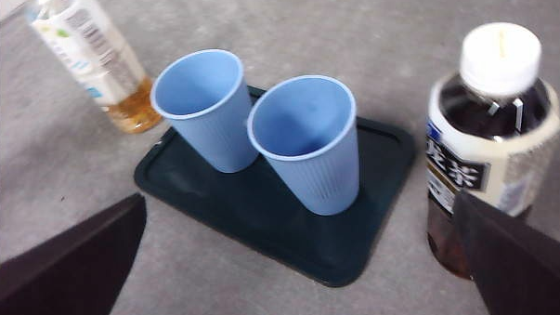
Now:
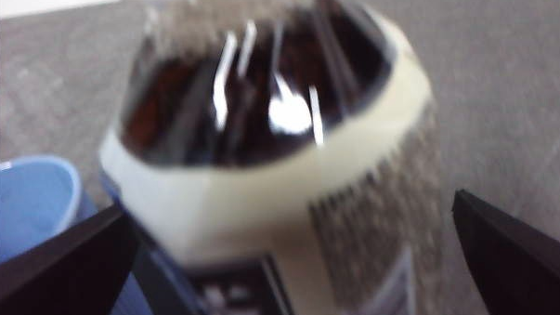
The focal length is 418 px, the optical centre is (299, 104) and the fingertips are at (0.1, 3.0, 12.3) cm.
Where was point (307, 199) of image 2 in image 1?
[508, 152]
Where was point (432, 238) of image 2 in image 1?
[542, 169]
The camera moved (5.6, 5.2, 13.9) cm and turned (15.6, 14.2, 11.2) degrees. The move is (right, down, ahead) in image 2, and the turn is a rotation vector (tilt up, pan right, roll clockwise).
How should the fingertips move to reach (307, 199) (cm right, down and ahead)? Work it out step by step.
Same point in image 1: (508, 152)
Lens distortion: small
Without the rotation = (508, 152) rotated by (-15.6, -14.2, -11.2) degrees = (414, 232)
Parallax in x = 414 - 307 = 107 px
Pixels from centre = 414 - 299 = 115 px
Depth = (focal length · move right - pixels from centre · move ahead) / parallax = (418 · 5.6 - 115 · 13.9) / 107 = (2340.8 - 1598.5) / 107 = 742.3 / 107 = 6.9 cm
Right of the camera = (x - centre x) · depth / focal length = (307 - 299) · 6.9 / 418 = 0.1 cm
Down from the camera = (y - centre y) · depth / focal length = (199 - 104) · 6.9 / 418 = 1.6 cm
Offset = (right, down, depth) - fingertips = (0.1, 1.6, 6.9) - (0.1, 3.0, 12.3) = (0.0, -1.4, -5.4) cm
Between the fingers? no
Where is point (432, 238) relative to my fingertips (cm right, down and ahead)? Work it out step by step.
Same point in image 1: (542, 169)
Lens distortion: small, but the point shifts too little to triangulate reliably
Depth by eye ≈ 12.2 cm
Right of the camera = (x - centre x) · depth / focal length = (432 - 299) · 12.2 / 418 = 3.9 cm
Down from the camera = (y - centre y) · depth / focal length = (238 - 104) · 12.2 / 418 = 3.9 cm
Offset = (right, down, depth) - fingertips = (3.9, 3.9, 12.2) - (0.1, 3.0, 12.3) = (3.8, 0.9, -0.1) cm
Between the fingers? maybe
